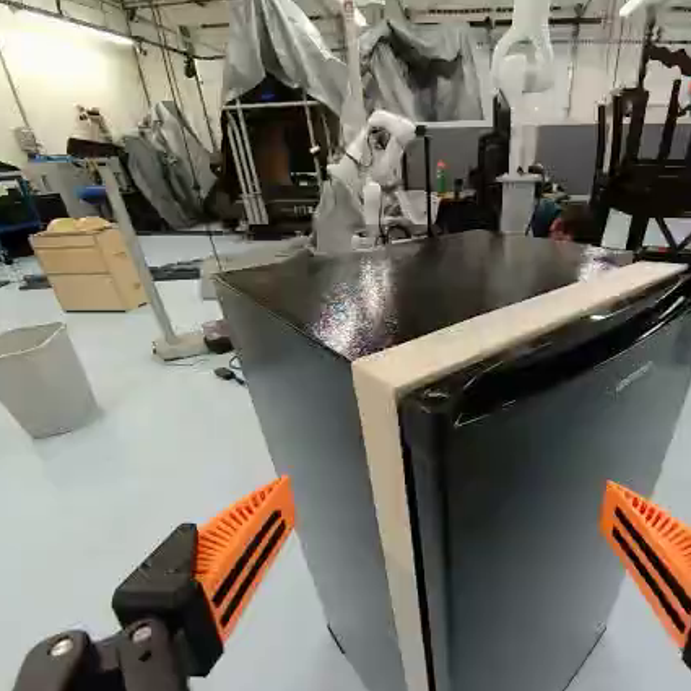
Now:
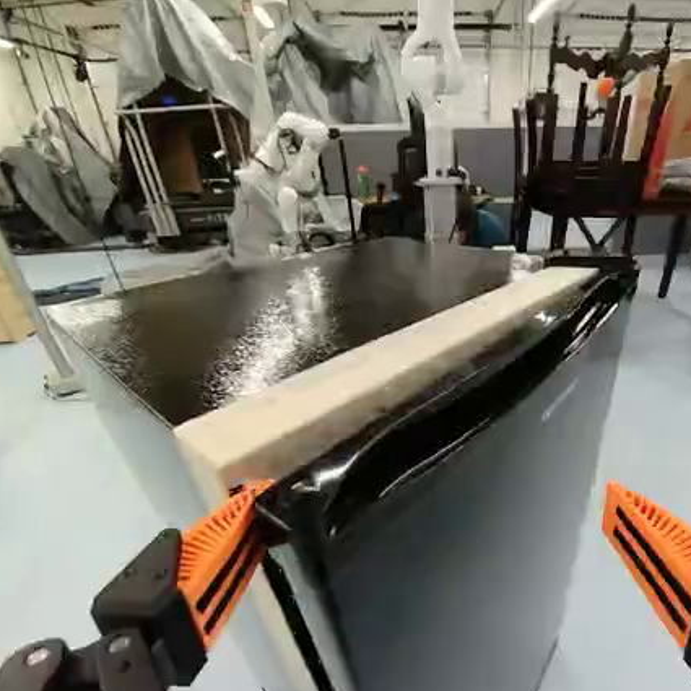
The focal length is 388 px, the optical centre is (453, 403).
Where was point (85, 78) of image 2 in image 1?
[193, 74]
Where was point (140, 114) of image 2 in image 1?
[241, 109]
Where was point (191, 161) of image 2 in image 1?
[283, 155]
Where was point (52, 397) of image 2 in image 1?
[160, 361]
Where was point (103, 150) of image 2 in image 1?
[205, 142]
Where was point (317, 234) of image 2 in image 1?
[395, 227]
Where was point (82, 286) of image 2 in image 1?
[184, 266]
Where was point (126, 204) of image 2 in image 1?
[223, 192]
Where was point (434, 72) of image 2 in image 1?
[525, 70]
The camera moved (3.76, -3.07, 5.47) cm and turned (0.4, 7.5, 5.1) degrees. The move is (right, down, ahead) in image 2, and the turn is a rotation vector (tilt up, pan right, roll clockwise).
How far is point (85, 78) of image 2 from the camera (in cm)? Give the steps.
Same point in image 1: (193, 74)
Lens distortion: too large to triangulate
Depth: about 558.3 cm
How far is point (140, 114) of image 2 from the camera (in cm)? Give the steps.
Same point in image 1: (241, 109)
Lens distortion: too large to triangulate
Depth: about 384.0 cm
